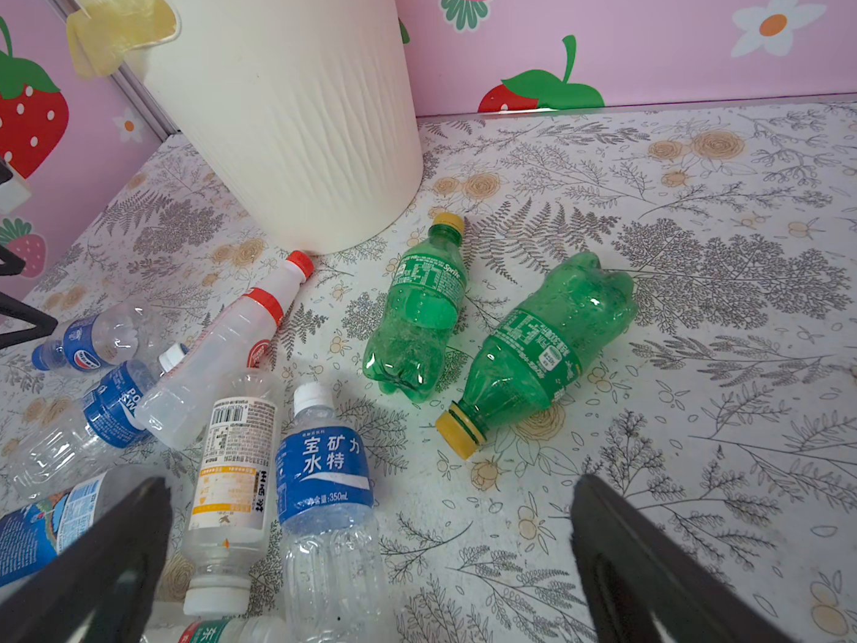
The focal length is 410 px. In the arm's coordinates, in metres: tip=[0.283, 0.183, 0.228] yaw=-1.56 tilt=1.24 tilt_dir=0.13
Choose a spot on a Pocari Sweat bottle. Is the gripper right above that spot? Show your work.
Pocari Sweat bottle: at (339, 609)
Going straight down, the gripper lands at: (477, 608)
Error right in the picture ≈ -0.084 m
Error up in the picture ≈ 0.001 m
Picture right, in the arm's axes = (cos(yaw), sin(yaw)) = (cos(-1.56), sin(-1.56)) = (0.011, -1.000)
Picture up, in the arm's axes = (-sin(yaw), cos(yaw)) = (1.000, 0.011)
Move = error right × picture right + error up × picture up = -0.084 × (0.011, -1.000) + 0.001 × (1.000, 0.011) = (0.000, 0.084) m
Target = tip + move = (0.283, 0.183) + (0.000, 0.084) = (0.283, 0.267) m
Distance to move = √(0.000² + 0.084²) = 0.084 m
Lined up (within 0.02 m)? 0.084 ≥ 0.02, so no
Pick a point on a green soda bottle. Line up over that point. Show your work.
Green soda bottle: at (539, 348)
Going straight down, the gripper lands at: (477, 608)
Error right in the picture ≈ 0.068 m
Error up in the picture ≈ 0.116 m
Picture right, in the arm's axes = (cos(yaw), sin(yaw)) = (cos(-1.56), sin(-1.56)) = (0.011, -1.000)
Picture up, in the arm's axes = (-sin(yaw), cos(yaw)) = (1.000, 0.011)
Move = error right × picture right + error up × picture up = 0.068 × (0.011, -1.000) + 0.116 × (1.000, 0.011) = (0.117, -0.067) m
Target = tip + move = (0.283, 0.183) + (0.117, -0.067) = (0.400, 0.116) m
Distance to move = √(0.117² + (-0.067)²) = 0.135 m
Lined up already (within 0.02 m)? 0.135 ≥ 0.02, so no
